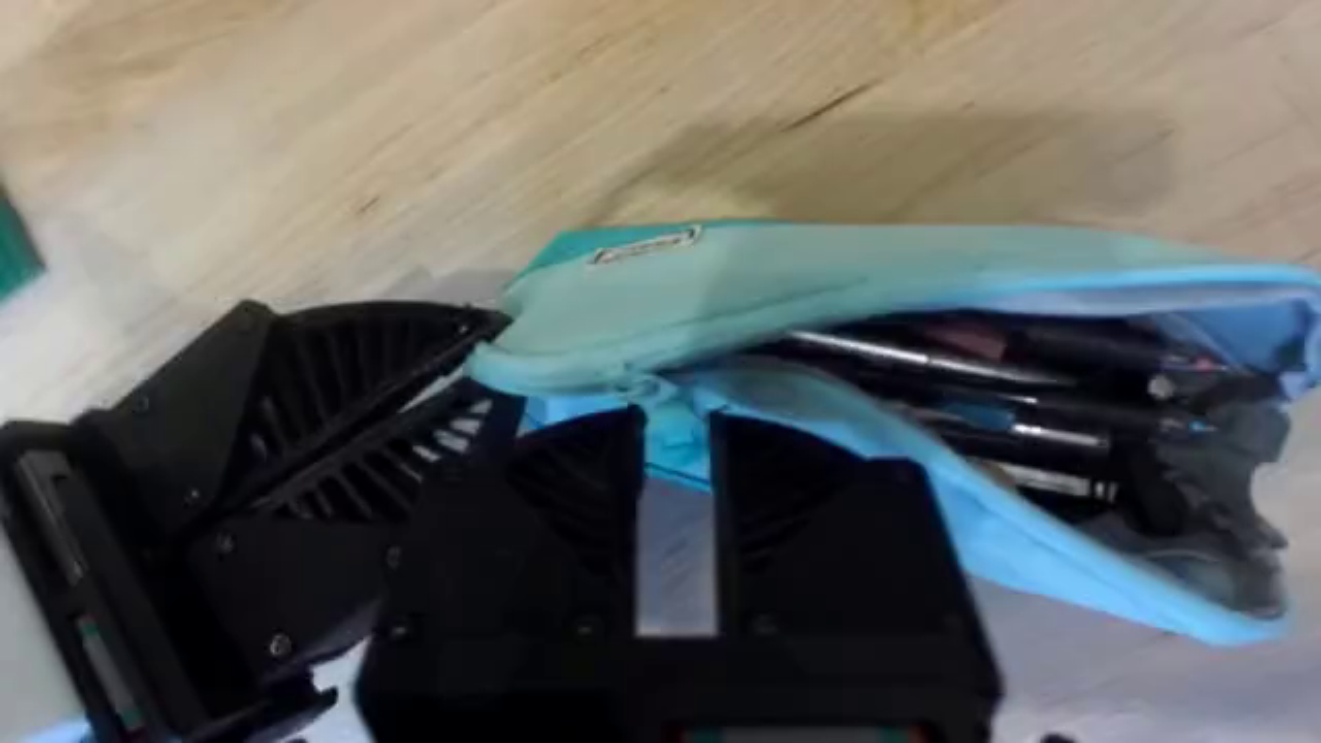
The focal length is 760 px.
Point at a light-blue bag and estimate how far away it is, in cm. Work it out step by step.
Position in the image: (640, 302)
Edge pixels: (503, 310), (1272, 457)
Apparent size = √((1272 − 503)² + (457 − 310)²) = 783 px
True size ≈ 22.0 cm
Depth = focal length × true size ÷ apparent size = 760 × 22.0 ÷ 783 = 21.4 cm
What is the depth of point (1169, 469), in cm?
22.2
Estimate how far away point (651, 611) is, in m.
0.284
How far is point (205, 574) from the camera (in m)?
0.185
